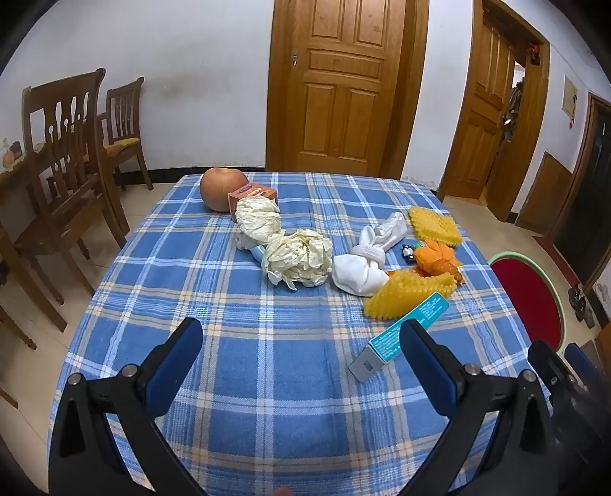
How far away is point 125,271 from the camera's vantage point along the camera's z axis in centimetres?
23.1

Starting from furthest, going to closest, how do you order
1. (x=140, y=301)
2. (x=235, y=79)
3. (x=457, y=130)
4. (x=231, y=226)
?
(x=457, y=130) → (x=235, y=79) → (x=231, y=226) → (x=140, y=301)

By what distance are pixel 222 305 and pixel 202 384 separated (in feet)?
0.266

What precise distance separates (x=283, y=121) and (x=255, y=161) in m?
0.368

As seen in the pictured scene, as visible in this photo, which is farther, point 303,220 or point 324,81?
point 324,81

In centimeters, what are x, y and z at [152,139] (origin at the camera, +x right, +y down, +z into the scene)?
(-114.9, -87.0, 137.8)

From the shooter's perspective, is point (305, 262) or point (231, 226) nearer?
point (305, 262)

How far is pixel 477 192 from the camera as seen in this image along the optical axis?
189.1cm

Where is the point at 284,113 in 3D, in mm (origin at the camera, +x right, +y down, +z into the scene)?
(-129, -1006, 1475)

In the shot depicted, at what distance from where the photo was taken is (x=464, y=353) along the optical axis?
180 mm

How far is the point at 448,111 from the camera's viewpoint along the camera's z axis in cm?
117.0

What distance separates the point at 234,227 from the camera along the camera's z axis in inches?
12.19

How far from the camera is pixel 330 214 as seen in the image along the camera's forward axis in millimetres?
347

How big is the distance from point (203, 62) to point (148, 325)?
1.646 m

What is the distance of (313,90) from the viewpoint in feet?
4.559

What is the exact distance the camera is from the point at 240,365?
0.170 metres

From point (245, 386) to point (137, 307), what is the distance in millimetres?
142

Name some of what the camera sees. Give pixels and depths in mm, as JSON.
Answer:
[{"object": "apple", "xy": [220, 187], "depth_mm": 300}, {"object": "orange wrapper", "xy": [439, 256], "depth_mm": 216}, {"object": "teal box", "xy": [388, 343], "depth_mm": 142}, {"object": "desk", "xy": [267, 382], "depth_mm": 162}]
